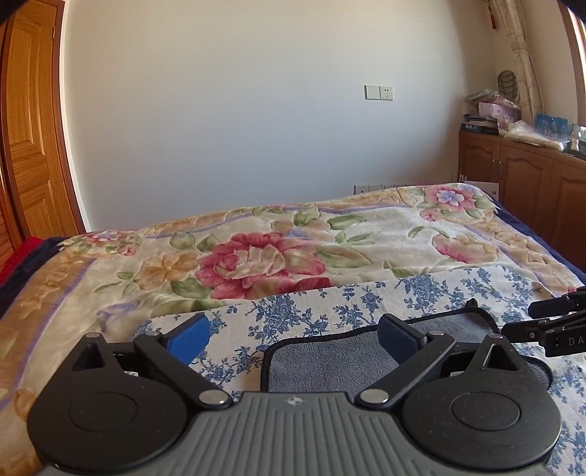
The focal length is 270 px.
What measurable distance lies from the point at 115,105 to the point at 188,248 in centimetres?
127.9

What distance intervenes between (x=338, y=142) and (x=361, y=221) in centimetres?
93.4

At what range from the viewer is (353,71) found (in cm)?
125.7

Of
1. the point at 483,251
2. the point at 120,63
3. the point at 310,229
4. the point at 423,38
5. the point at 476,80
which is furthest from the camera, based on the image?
the point at 476,80

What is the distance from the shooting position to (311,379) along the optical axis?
26.3 cm

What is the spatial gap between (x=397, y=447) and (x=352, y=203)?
77.2 cm

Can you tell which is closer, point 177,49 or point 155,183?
point 177,49

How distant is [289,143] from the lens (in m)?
1.427

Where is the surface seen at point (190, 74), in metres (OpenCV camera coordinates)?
(-0.576, -0.976, 1.169)

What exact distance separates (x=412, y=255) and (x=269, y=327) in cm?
33.4

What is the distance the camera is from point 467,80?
4.150 ft

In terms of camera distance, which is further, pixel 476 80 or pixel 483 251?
pixel 476 80

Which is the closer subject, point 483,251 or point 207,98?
point 483,251

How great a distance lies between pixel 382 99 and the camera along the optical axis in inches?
52.73

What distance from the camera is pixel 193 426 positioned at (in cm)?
4.8

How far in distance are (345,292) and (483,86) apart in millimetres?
1930

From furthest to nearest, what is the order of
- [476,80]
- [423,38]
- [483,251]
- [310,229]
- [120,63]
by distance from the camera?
[476,80], [423,38], [120,63], [310,229], [483,251]

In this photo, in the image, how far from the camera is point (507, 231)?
57.6cm

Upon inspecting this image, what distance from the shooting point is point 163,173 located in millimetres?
1409

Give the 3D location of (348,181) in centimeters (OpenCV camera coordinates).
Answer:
(31.0, -42.7, 155.6)

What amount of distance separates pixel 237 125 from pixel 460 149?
55.91 inches

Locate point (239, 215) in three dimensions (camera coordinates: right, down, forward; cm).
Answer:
(-16.1, -10.8, 76.6)

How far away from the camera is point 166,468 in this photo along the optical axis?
0.112 feet
